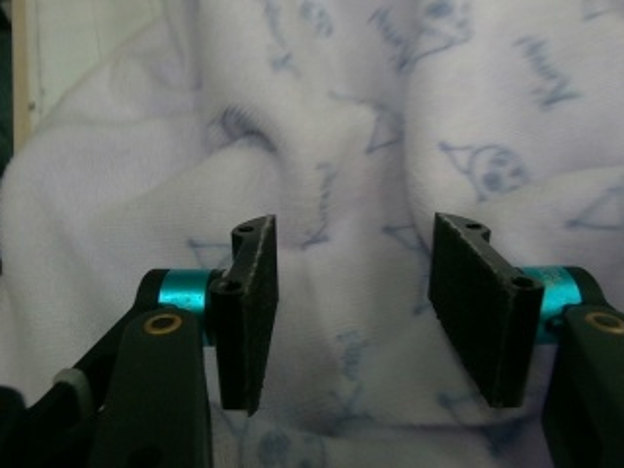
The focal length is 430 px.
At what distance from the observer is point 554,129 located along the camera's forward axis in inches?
4.76

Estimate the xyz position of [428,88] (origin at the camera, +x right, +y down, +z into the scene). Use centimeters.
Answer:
(3.3, -4.2, 12.1)

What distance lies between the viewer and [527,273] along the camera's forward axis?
0.261ft

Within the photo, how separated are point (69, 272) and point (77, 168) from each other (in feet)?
0.117

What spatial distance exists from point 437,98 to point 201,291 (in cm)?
8.5

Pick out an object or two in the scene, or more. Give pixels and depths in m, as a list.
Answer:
- towel (506, 127): 0.121 m

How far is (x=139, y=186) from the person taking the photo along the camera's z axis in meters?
0.124

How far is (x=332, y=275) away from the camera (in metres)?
0.117

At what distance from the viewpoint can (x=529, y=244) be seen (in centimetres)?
10.1

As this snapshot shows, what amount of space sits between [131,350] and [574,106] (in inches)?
5.16

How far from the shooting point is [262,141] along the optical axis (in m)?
0.128

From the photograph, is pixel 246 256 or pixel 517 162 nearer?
pixel 246 256

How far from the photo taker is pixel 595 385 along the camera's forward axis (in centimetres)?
5.6

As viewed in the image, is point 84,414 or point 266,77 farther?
point 266,77

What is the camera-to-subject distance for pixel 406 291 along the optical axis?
0.110 m

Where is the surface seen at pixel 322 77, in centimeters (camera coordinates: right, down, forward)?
(0.4, -5.3, 14.4)

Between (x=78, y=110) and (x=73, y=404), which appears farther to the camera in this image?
(x=78, y=110)
